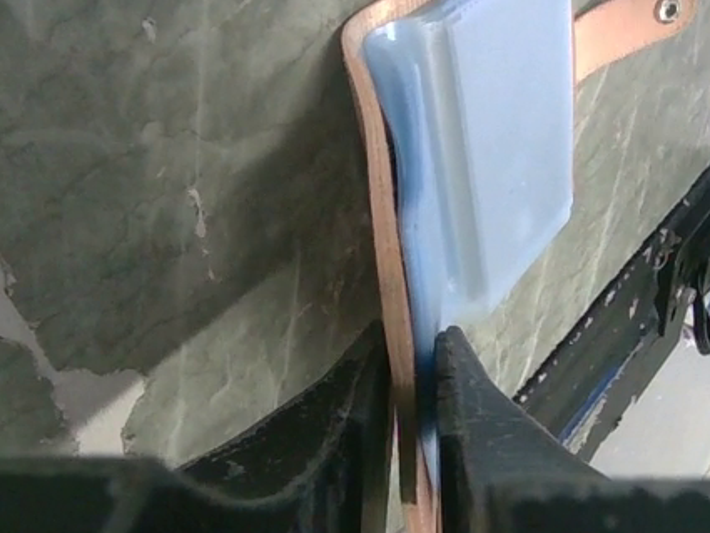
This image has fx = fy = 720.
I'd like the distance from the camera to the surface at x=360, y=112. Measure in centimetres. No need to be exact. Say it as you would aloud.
Fifteen centimetres.
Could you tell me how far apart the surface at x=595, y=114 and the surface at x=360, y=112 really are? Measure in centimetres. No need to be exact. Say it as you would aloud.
Thirteen centimetres.
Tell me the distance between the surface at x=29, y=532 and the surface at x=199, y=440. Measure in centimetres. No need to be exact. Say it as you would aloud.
Thirteen centimetres.
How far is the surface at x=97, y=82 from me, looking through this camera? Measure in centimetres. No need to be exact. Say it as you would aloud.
Twelve centimetres.
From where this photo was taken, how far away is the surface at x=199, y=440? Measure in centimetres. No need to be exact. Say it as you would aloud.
Sixteen centimetres.
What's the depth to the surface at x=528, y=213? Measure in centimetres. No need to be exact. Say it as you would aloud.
Twenty centimetres.
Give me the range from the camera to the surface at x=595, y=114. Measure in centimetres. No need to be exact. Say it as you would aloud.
Twenty-five centimetres.
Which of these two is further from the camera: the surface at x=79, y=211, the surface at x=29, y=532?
The surface at x=79, y=211.
